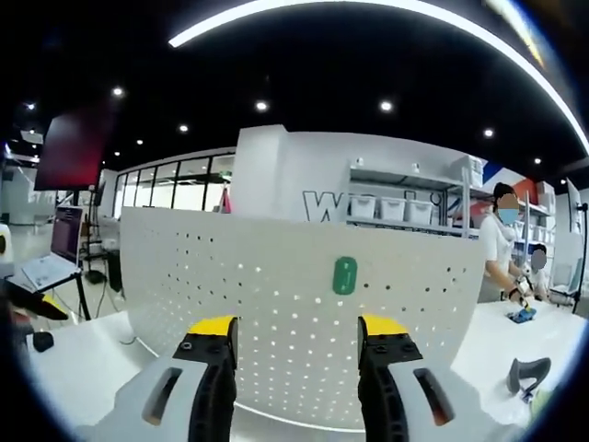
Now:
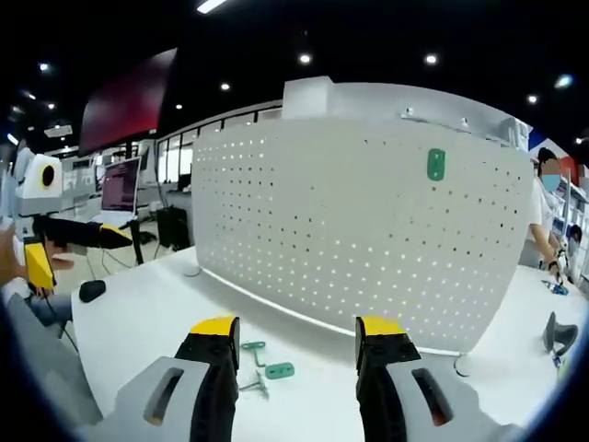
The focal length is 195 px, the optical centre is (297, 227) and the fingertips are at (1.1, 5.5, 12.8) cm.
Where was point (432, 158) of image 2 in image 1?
[339, 269]
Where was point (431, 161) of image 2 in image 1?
[338, 273]
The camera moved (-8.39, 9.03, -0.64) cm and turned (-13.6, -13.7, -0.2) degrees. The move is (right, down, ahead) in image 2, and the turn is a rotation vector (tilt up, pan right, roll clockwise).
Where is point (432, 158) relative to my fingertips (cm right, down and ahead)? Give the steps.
In image 1: (339, 269)
Lens distortion: too large to triangulate
Depth by eye ≈ 20.3 cm
Right of the camera ≈ 18.0 cm
Down from the camera ≈ -9.2 cm
Offset = (right, down, depth) − fingertips = (18.0, -9.2, 20.3) − (1.1, 5.5, 12.8) = (16.9, -14.7, 7.5) cm
Between the fingers? no
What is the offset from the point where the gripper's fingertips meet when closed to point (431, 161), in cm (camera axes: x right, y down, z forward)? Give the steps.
In image 1: (338, 273)
Lens distortion: too large to triangulate
Depth by eye ≈ 20.5 cm
Right of the camera ≈ 17.9 cm
Down from the camera ≈ -8.9 cm
Offset = (right, down, depth) − fingertips = (17.9, -8.9, 20.5) − (1.1, 5.5, 12.8) = (16.8, -14.4, 7.7) cm
Between the fingers? no
